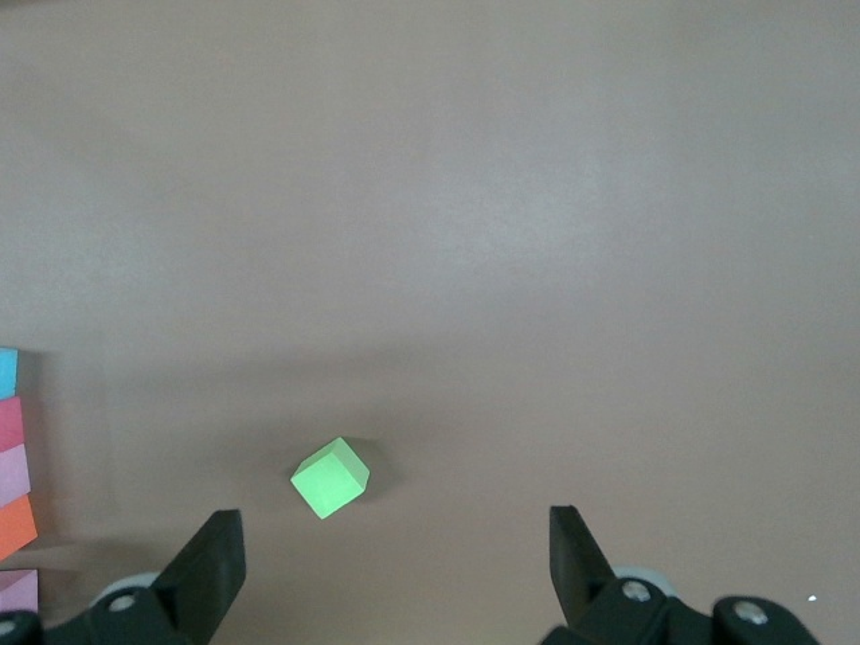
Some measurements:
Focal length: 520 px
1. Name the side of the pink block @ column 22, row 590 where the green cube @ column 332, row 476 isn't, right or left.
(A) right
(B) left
B
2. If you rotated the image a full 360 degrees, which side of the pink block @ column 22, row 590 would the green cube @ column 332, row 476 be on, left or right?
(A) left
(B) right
B
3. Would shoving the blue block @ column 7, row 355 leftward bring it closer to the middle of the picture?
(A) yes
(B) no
B
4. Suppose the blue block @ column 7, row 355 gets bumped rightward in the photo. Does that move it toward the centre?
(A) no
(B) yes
B
